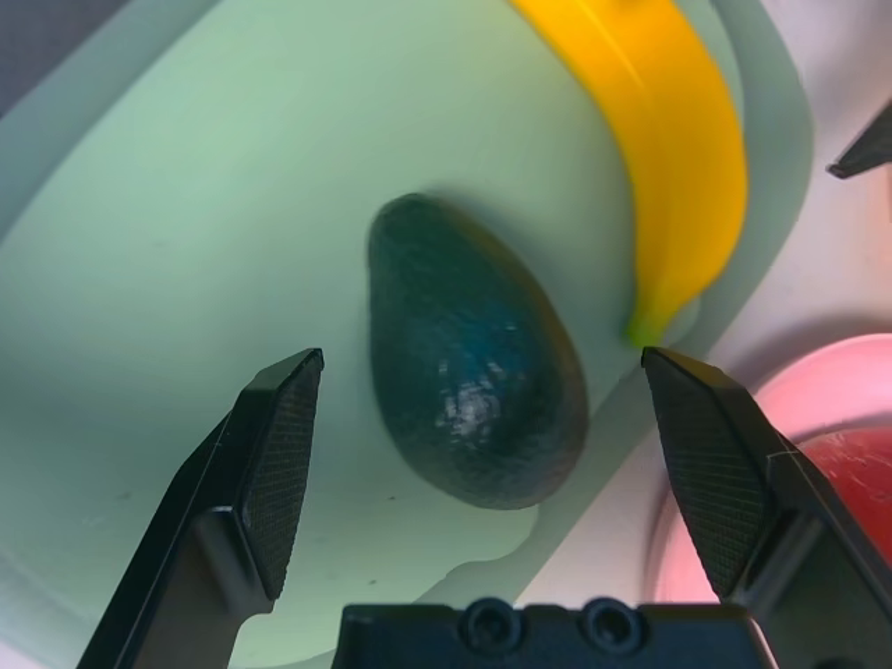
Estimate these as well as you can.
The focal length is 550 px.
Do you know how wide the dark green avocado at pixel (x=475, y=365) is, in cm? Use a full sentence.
To grasp the dark green avocado at pixel (x=475, y=365), the gripper must open about 5.3 centimeters.

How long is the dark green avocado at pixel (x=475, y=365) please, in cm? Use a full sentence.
The estimate for the length of the dark green avocado at pixel (x=475, y=365) is 9.5 centimeters.

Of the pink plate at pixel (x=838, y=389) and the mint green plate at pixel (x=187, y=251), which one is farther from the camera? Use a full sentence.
Of the mint green plate at pixel (x=187, y=251) and the pink plate at pixel (x=838, y=389), the one with the larger depth is the pink plate.

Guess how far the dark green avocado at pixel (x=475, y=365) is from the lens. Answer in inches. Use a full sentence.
The camera sees the dark green avocado at pixel (x=475, y=365) at a depth of 5.2 inches.

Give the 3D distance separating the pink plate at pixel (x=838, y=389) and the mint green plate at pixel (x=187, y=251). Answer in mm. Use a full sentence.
A string stretched from the pink plate at pixel (x=838, y=389) to the mint green plate at pixel (x=187, y=251) would measure 229 millimeters.

